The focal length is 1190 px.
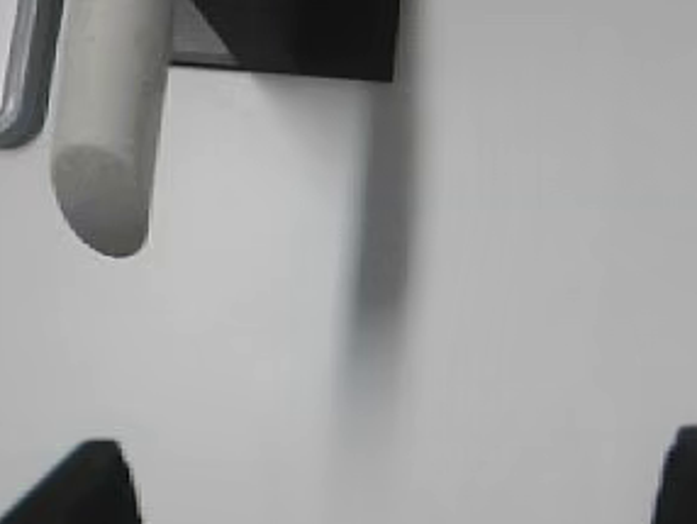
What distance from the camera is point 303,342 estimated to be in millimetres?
369

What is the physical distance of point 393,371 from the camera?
36.4cm

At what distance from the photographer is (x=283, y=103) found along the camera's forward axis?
380 millimetres

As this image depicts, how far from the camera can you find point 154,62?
24.0cm

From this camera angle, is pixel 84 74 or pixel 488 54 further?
pixel 488 54

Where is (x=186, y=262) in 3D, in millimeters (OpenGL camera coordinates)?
(-51, 0, -378)

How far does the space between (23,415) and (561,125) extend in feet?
0.623

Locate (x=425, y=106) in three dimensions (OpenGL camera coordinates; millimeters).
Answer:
(24, 49, -374)

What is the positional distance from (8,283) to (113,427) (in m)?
0.057

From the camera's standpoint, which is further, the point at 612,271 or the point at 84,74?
the point at 612,271

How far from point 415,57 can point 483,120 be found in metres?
0.030

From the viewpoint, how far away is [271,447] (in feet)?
1.202

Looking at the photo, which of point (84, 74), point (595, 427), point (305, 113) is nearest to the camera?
point (84, 74)

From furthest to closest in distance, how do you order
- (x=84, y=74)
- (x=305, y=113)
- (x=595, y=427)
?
(x=305, y=113) → (x=595, y=427) → (x=84, y=74)

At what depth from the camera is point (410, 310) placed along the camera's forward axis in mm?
365

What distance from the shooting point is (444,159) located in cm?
37.0

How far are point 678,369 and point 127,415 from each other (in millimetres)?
169

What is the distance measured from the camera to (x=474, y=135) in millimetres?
370

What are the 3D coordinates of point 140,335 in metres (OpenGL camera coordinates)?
(-0.065, -0.023, -0.377)

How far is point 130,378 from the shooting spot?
375 mm

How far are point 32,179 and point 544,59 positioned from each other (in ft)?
0.546

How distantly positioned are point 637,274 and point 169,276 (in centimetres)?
14.5

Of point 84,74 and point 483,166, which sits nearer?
point 84,74
